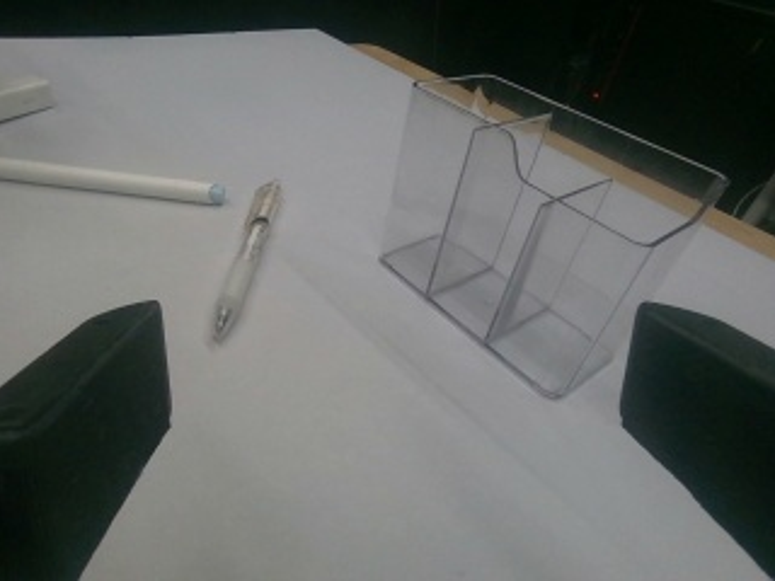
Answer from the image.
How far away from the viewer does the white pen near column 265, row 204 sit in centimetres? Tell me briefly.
That's 32.4 centimetres.
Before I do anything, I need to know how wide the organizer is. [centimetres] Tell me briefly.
Around 13.0 centimetres, I'd say.
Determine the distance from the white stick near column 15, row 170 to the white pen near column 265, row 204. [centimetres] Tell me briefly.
approx 14.9 centimetres
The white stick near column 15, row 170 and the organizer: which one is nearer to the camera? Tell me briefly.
Should be the organizer.
